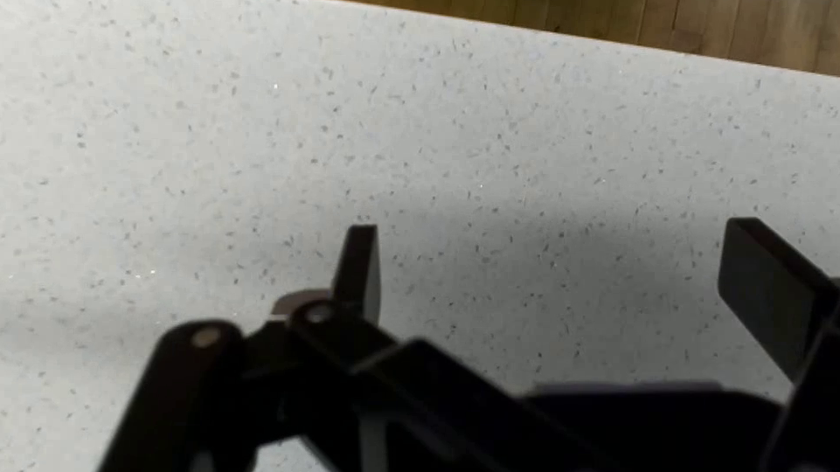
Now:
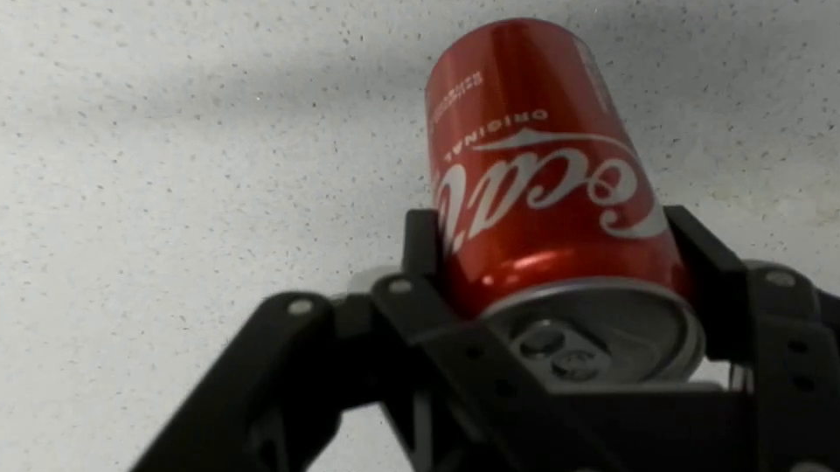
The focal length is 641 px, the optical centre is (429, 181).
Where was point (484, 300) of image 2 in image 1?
moved
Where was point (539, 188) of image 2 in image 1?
moved
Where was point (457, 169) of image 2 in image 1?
moved
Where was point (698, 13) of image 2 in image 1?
hidden
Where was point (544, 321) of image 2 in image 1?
moved
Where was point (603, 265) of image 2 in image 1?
moved
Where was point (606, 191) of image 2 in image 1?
moved
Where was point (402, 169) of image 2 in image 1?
out of view
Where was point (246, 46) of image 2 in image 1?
hidden
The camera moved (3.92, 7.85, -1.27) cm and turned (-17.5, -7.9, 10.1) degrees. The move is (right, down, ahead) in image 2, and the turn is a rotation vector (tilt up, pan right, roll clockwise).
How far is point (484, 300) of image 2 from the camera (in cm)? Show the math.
In image 1: it moved, so can't triangulate
Estimated depth ≈ 12.7 cm
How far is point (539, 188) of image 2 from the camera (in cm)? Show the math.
In image 1: it moved, so can't triangulate
Estimated depth ≈ 13.6 cm
